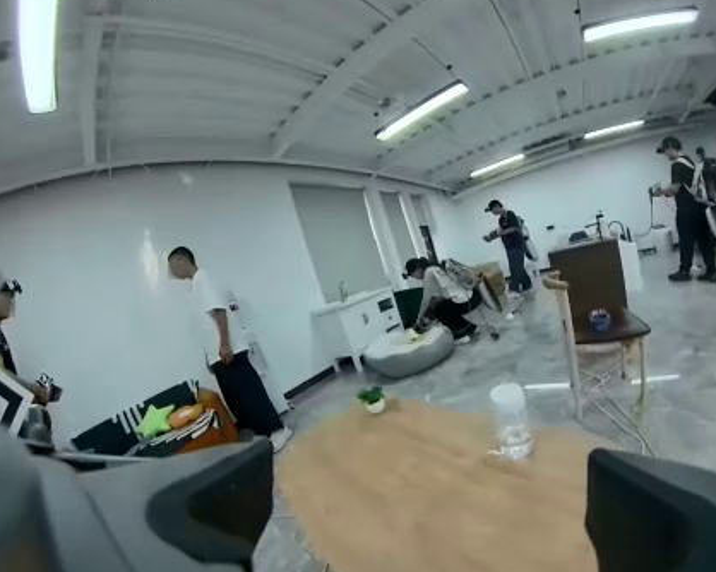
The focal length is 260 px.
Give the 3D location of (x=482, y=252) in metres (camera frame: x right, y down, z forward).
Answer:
(2.519, -0.754, 4.893)

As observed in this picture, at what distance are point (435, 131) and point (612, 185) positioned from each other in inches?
137.26

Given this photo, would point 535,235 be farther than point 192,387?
Yes

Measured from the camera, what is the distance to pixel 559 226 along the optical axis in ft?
13.220

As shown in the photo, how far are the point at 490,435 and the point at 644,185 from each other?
18.818 feet

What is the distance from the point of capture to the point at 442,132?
3278 mm

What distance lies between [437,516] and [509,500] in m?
0.129

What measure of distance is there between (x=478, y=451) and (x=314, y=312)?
2697mm

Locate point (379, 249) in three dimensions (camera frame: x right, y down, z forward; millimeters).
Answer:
(339, -608, 4252)

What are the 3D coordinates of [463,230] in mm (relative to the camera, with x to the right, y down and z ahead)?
(2189, -1246, 5155)

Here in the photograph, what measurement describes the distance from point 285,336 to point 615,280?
9.711 ft

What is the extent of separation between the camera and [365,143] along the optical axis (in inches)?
140.41

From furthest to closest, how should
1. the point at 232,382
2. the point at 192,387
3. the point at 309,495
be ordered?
1. the point at 192,387
2. the point at 232,382
3. the point at 309,495

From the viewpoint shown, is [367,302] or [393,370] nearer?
[393,370]

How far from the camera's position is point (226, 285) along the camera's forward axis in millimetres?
2543

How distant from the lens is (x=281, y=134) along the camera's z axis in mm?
2723

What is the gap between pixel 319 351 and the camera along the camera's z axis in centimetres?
301.2

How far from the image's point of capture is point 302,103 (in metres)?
2.402

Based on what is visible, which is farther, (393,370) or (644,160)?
(644,160)

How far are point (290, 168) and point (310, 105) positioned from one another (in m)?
1.124

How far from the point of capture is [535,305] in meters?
2.707

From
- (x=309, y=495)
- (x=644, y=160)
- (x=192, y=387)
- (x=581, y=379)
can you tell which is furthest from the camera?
(x=644, y=160)

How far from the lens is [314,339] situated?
301.1cm
